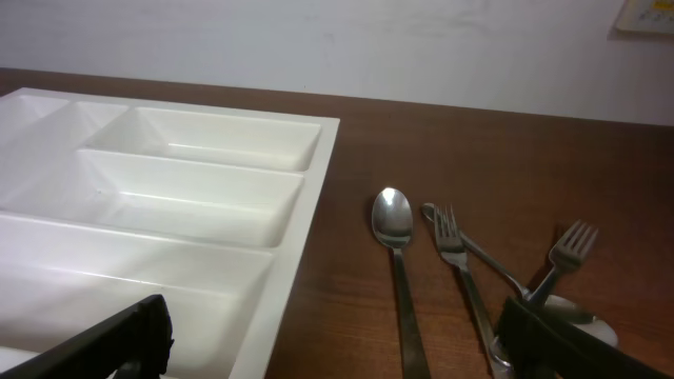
the point at (582, 30) depth value - 51 cm
sensor-to-point at (224, 159) distance - 44 cm
depth of the point at (540, 70) - 55 cm
range the point at (535, 256) to the point at (160, 188) - 39 cm
range to the point at (643, 302) - 29 cm
the point at (224, 159) ↔ the point at (540, 70) distance - 51 cm
